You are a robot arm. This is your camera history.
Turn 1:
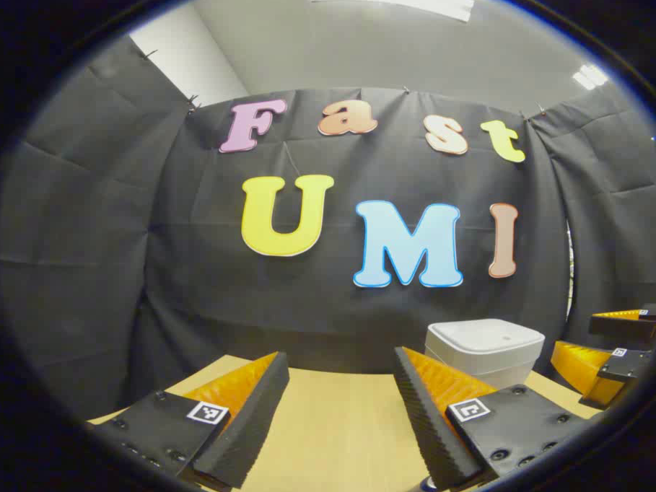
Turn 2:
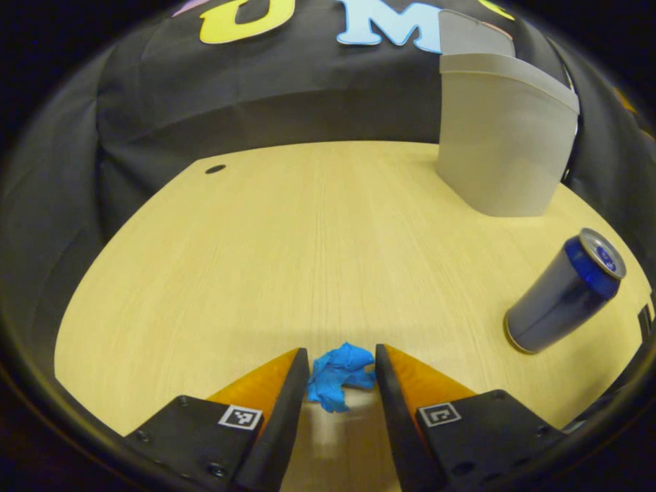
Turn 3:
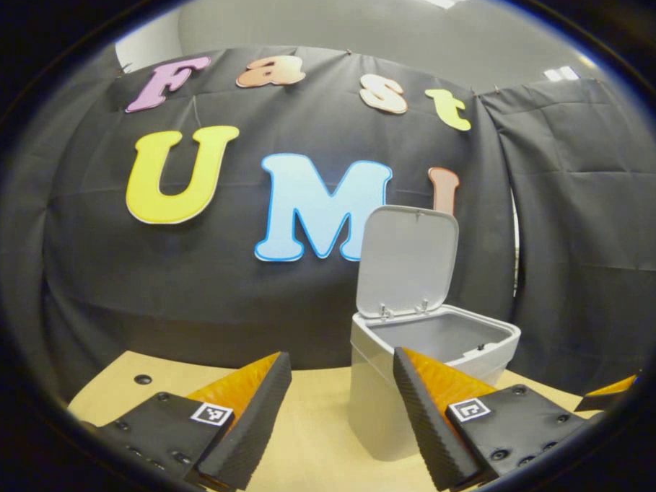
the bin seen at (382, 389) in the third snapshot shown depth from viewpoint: 9.3 inches
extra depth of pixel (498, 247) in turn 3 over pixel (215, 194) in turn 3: 9.7 inches
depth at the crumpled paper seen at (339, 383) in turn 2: 4.8 inches
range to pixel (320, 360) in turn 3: 25.0 inches
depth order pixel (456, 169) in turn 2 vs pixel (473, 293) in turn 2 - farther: pixel (456, 169) in turn 2
